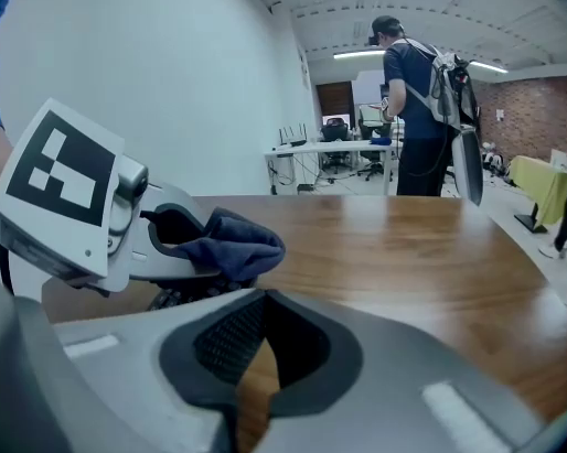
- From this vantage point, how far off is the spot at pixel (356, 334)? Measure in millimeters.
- 64 mm
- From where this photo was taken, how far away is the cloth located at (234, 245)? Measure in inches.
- 5.3 in
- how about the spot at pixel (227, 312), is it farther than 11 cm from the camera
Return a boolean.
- false
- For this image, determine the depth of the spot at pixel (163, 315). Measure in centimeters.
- 6.4 cm
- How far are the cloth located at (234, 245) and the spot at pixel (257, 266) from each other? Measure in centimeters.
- 2.8 cm
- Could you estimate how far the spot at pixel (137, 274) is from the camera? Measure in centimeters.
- 9.8 cm
